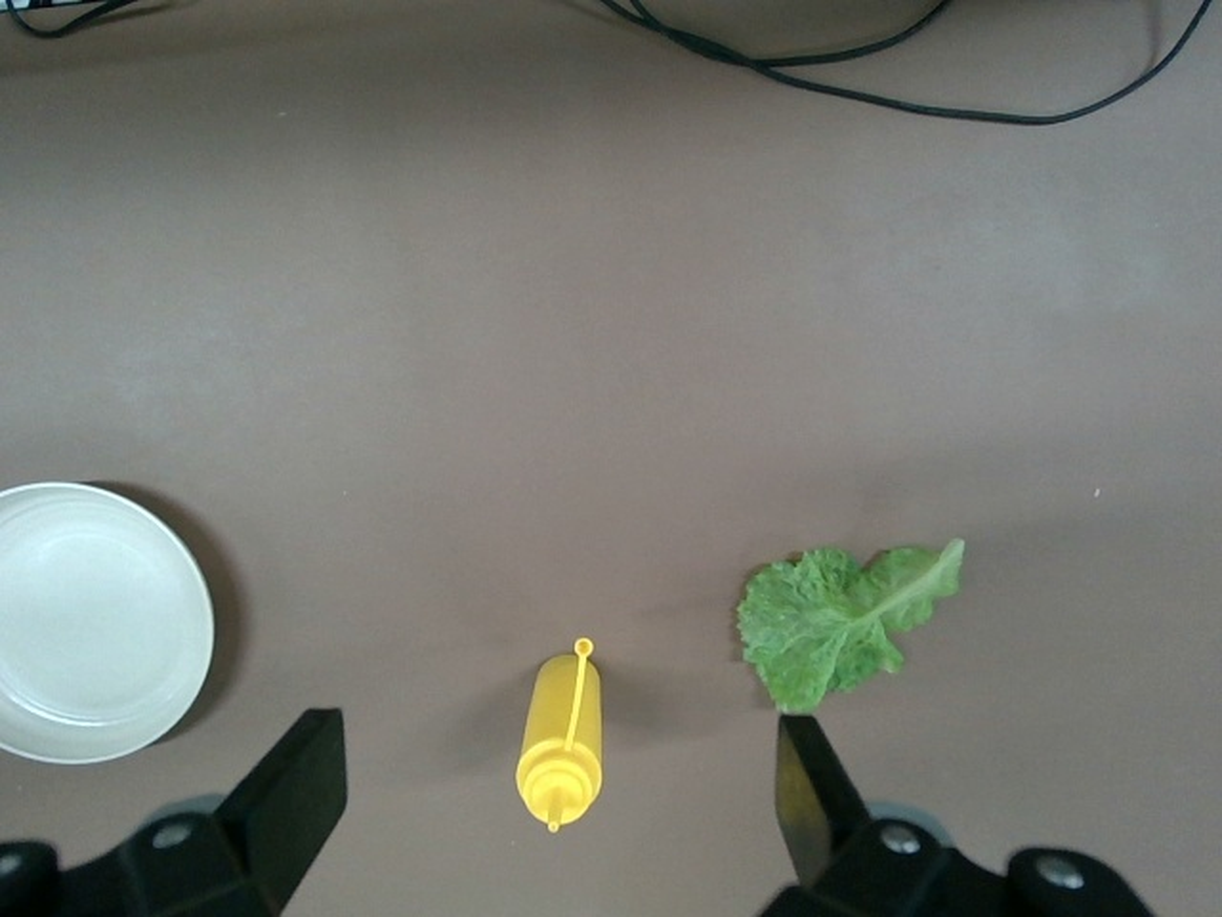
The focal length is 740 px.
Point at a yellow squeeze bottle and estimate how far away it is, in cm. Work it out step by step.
Pixel: (562, 744)
Opposite edges: (526, 735), (600, 735)
Apparent size = 600 − 526 = 74 px
Real size ≈ 4.4 cm
Distance from the camera = focal length × real size ÷ apparent size = 740 × 4.4 ÷ 74 = 44.0 cm
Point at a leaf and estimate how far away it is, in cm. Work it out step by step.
Pixel: (816, 616)
Opposite edges: (745, 660), (961, 557)
Apparent size = √((961 − 745)² + (660 − 557)²) = 239 px
Real size ≈ 16.8 cm
Distance from the camera = focal length × real size ÷ apparent size = 740 × 16.8 ÷ 239 = 52.0 cm
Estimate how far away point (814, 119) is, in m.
0.519
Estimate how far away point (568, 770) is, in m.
0.404
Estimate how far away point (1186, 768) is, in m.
0.576
